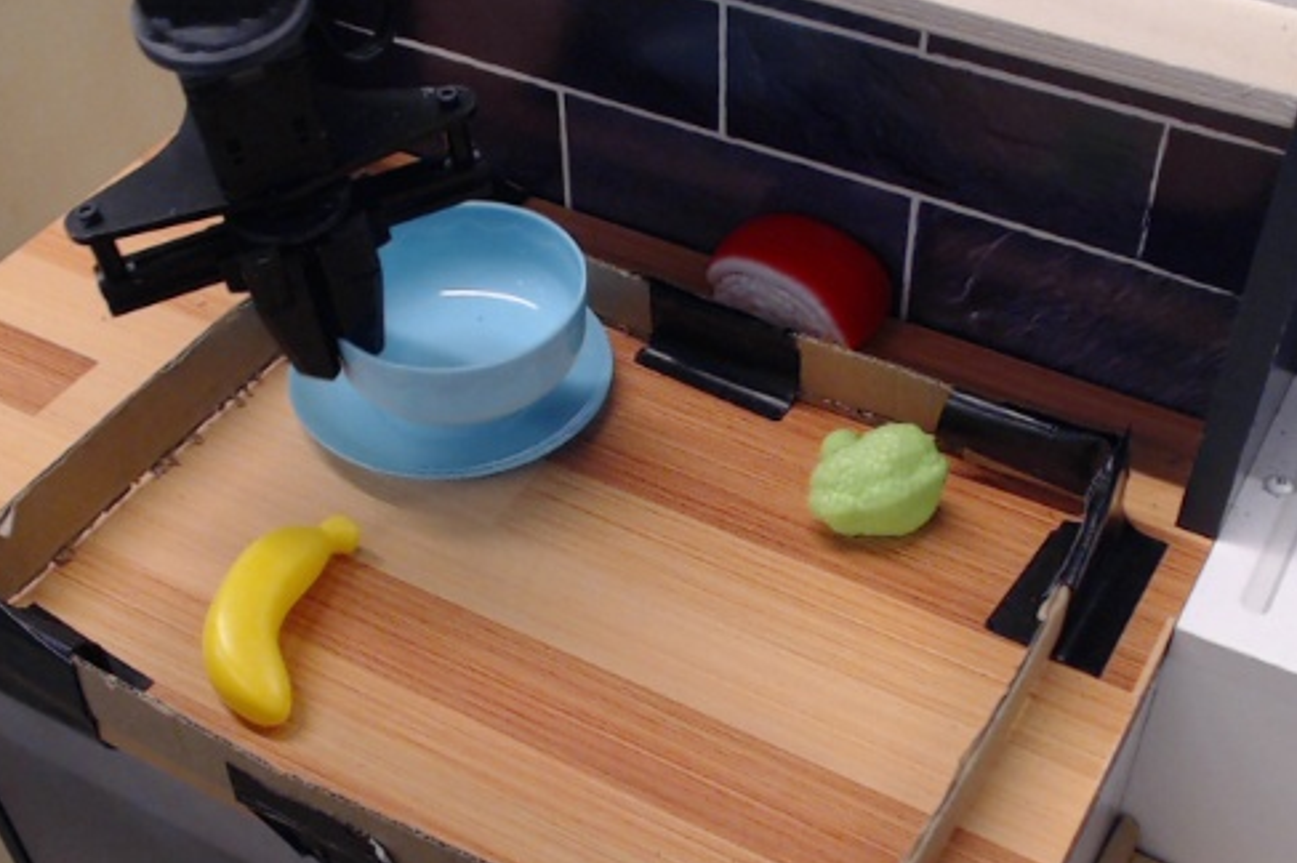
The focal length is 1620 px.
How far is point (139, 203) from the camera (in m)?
0.396
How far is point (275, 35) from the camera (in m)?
0.358
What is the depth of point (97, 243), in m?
0.397
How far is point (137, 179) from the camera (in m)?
0.401
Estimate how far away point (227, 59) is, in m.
0.356
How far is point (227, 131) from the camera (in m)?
0.379
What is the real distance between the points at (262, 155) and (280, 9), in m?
0.038
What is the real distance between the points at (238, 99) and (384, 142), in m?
0.041
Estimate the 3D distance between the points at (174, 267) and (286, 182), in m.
0.039
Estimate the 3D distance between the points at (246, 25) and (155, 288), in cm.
8.2
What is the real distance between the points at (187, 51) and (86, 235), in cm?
5.9
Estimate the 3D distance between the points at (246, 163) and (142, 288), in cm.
4.7
